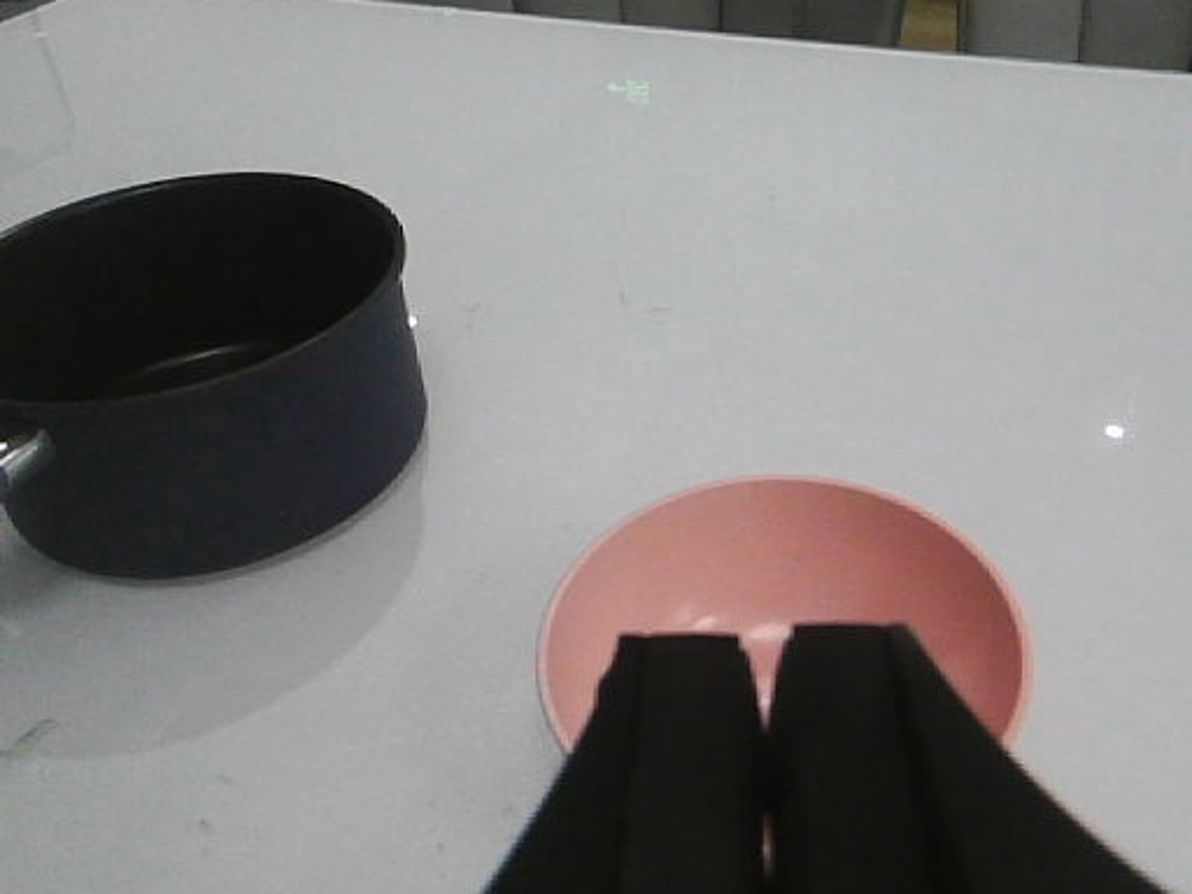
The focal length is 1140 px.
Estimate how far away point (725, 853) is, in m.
0.078
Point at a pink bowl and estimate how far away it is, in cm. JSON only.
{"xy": [757, 555], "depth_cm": 37.2}
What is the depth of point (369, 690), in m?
0.373
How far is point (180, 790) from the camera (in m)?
0.344
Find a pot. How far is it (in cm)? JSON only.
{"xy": [215, 387], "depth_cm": 36.4}
